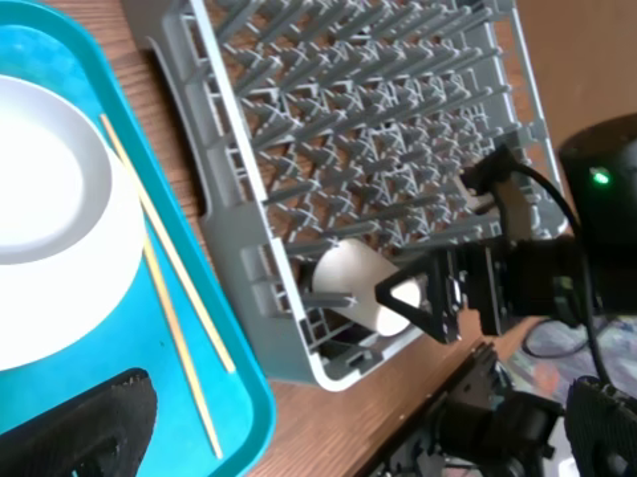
Lining up the fingers on the teal tray seen at (28,39) means moving them 0.250 m left and 0.067 m up.
Ignoring sideways offset, the teal tray seen at (28,39) is ahead of the fingertips along the gripper's axis by 0.282 m.
